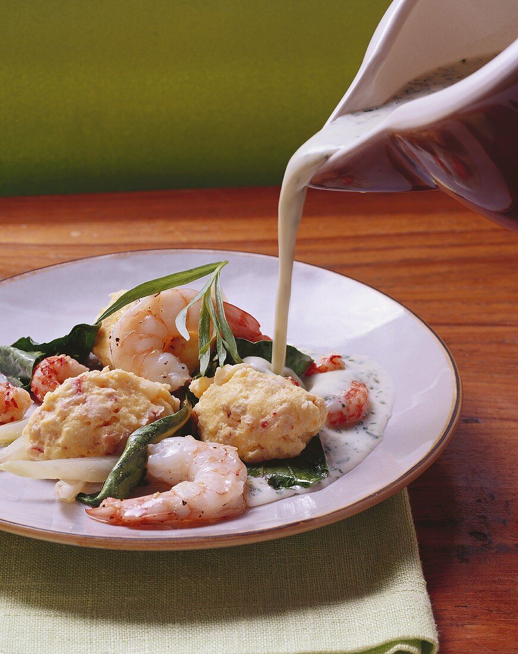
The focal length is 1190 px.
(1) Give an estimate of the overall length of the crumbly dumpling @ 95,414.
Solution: About 6.7 centimeters.
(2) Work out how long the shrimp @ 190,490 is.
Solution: Roughly 6.7 centimeters at its longest.
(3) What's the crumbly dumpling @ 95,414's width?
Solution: 3.7 centimeters wide.
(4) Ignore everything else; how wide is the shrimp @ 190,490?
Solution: Approximately 3.6 centimeters.
